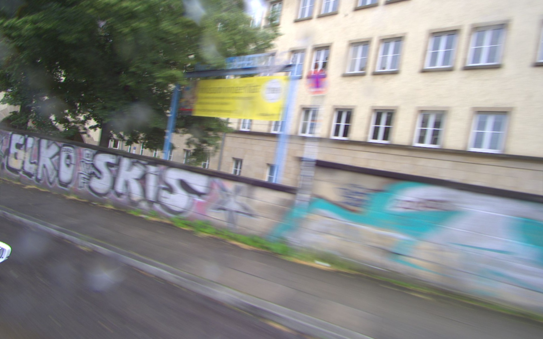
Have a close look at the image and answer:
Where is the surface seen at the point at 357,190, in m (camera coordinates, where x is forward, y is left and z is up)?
(4.64, -1.42, -0.21)

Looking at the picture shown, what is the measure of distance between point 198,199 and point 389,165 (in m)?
11.8

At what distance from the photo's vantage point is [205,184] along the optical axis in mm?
6014

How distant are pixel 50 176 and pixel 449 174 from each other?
15862 millimetres

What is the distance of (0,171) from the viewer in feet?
32.7

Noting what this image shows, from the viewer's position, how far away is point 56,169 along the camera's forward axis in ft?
27.9

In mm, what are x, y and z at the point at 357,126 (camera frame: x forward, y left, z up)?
(16072, -4867, 2808)

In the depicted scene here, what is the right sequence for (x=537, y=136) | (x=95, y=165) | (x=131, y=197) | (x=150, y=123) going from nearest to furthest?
(x=131, y=197) < (x=95, y=165) < (x=150, y=123) < (x=537, y=136)

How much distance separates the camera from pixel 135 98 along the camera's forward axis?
11053 millimetres

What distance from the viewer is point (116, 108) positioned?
7920 mm

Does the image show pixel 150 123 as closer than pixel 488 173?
Yes

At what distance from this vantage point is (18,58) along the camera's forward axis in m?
7.73

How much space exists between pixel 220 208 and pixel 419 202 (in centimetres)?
368

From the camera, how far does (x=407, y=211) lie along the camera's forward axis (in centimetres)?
431

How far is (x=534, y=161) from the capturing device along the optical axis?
11.3m

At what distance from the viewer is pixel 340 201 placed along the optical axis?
4756 mm

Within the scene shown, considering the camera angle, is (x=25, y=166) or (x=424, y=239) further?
(x=25, y=166)

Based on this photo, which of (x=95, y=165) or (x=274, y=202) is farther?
(x=95, y=165)

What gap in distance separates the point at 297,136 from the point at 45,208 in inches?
556

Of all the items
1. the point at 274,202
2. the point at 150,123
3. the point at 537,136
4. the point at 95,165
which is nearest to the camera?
the point at 274,202

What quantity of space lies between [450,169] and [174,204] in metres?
12.7

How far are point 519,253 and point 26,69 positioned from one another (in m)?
12.0

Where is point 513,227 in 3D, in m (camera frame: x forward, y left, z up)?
(3.75, -3.24, -0.65)
